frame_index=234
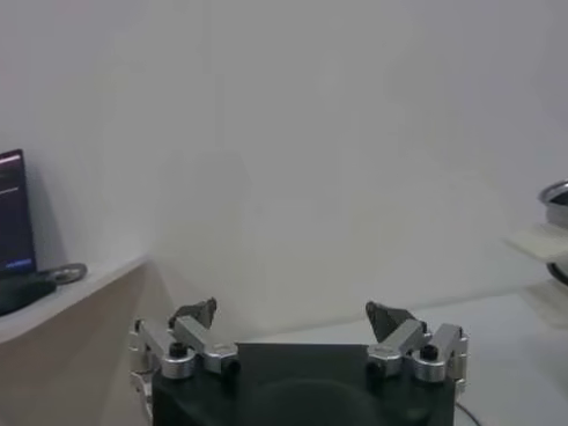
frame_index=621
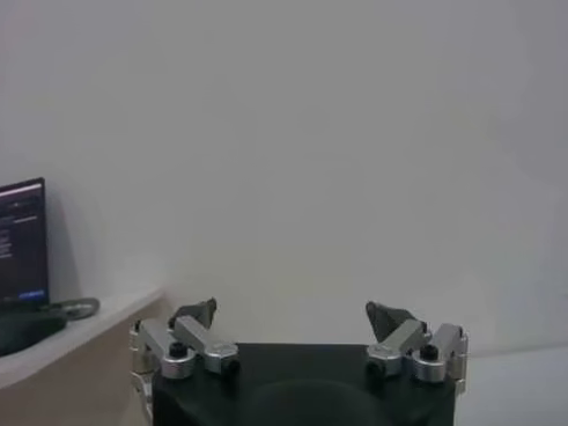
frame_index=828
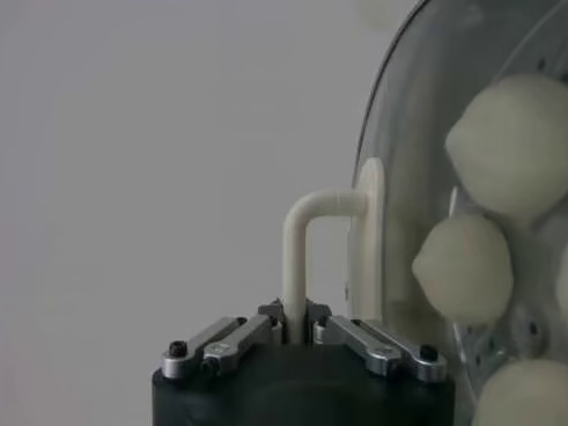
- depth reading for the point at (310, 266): 21.7 inches
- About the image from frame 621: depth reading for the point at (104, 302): 27.1 inches
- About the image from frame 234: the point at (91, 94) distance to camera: 29.5 inches
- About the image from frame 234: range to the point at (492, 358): 19.6 inches
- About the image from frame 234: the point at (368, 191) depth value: 27.4 inches
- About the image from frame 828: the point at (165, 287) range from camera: 21.2 inches
